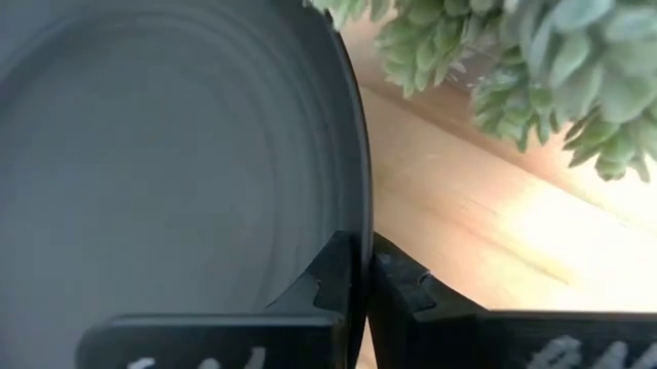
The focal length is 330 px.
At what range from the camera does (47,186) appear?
16.6 centimetres

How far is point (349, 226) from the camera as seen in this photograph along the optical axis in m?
0.107

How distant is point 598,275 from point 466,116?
0.075m

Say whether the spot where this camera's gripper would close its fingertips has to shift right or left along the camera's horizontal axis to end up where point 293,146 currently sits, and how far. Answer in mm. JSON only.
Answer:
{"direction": "left", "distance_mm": 23}

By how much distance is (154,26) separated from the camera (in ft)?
0.511

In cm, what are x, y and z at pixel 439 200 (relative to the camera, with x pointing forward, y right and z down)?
(13.4, 4.6, 0.6)

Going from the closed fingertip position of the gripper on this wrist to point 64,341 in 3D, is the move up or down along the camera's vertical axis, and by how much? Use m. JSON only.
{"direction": "down", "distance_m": 0.052}

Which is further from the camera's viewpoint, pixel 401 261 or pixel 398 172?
pixel 398 172

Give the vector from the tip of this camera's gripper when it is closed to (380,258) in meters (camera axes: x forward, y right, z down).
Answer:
(-0.025, 0.003, 0.000)

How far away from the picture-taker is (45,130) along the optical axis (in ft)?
0.560

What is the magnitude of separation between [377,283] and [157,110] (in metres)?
0.130

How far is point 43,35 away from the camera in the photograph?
171 mm

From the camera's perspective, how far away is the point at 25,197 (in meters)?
0.167

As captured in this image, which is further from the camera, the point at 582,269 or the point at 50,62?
the point at 50,62

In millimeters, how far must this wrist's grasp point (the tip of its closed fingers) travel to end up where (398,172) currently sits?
43

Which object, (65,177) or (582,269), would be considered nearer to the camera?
(582,269)

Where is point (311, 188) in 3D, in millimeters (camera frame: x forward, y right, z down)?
(125, -5, 1)

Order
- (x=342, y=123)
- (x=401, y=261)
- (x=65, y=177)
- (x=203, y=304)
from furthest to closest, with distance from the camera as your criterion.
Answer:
(x=65, y=177) → (x=203, y=304) → (x=342, y=123) → (x=401, y=261)

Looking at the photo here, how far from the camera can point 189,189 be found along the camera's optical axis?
146 mm

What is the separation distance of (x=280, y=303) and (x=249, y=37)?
0.377 feet

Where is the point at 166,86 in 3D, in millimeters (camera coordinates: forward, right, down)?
(155, -74, -46)

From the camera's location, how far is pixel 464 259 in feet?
0.420

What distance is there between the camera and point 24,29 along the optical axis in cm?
17.1

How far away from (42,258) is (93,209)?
0.035 m

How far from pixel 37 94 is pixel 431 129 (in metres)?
0.200

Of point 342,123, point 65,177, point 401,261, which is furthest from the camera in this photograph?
point 65,177

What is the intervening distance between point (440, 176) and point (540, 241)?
0.141 ft
